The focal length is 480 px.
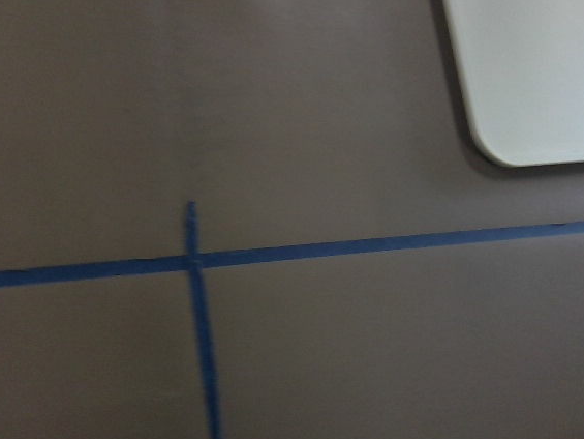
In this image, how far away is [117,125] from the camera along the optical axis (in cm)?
31.6

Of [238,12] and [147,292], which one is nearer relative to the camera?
[147,292]

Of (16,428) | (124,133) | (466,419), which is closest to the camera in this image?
(16,428)

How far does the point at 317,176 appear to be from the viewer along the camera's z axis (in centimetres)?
34.7

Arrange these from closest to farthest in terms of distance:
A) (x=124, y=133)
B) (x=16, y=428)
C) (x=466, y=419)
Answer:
(x=16, y=428) < (x=124, y=133) < (x=466, y=419)

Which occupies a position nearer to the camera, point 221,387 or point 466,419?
point 221,387

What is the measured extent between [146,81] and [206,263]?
128mm

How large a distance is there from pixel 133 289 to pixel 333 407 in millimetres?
154

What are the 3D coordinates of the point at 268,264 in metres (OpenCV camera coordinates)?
(-0.016, 0.031, 0.328)

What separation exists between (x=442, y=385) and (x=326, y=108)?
221 mm

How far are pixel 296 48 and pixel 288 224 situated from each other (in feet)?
0.434

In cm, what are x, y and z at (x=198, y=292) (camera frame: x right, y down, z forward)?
(-6.0, 4.7, 31.2)

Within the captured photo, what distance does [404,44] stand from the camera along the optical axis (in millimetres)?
385

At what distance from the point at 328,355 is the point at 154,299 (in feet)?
0.400

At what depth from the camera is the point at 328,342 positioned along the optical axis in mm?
330

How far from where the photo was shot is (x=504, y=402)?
0.359 metres

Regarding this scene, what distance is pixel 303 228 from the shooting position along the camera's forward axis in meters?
0.338

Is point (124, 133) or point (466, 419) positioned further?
point (466, 419)

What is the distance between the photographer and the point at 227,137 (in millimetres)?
334

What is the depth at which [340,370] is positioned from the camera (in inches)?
12.99

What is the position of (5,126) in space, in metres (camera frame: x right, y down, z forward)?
(-0.175, -0.057, 0.298)

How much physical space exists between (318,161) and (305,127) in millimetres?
26

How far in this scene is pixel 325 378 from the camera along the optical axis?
0.326 m
